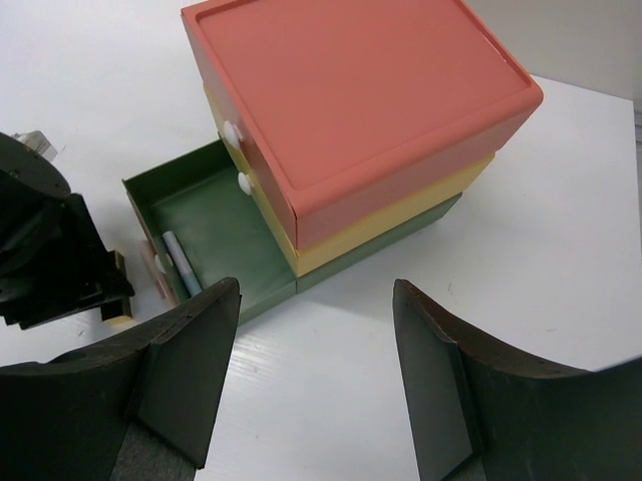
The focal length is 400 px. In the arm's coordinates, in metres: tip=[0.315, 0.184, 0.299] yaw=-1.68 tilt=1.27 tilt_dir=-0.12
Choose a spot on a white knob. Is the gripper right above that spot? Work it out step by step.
White knob: pixel (231, 130)
Spot straight below the gripper: (313, 360)
Offset right in the picture ~ -0.061 m
Offset up in the picture ~ 0.138 m
Picture right, in the arm's axes = (cos(yaw), sin(yaw)) = (cos(-1.68), sin(-1.68)) = (-0.109, -0.994)
Picture up, in the arm's axes = (-sin(yaw), cos(yaw)) = (0.994, -0.109)
Move = offset right * picture right + offset up * picture up = -0.061 * (-0.109, -0.994) + 0.138 * (0.994, -0.109) = (0.144, 0.046) m
Goal = tip + move = (0.315, 0.184) + (0.144, 0.046) = (0.459, 0.230) m
Distance to move = sqrt(0.144**2 + 0.046**2) = 0.151 m
Lined up (within 0.02 m)? 0.151 >= 0.02, so no
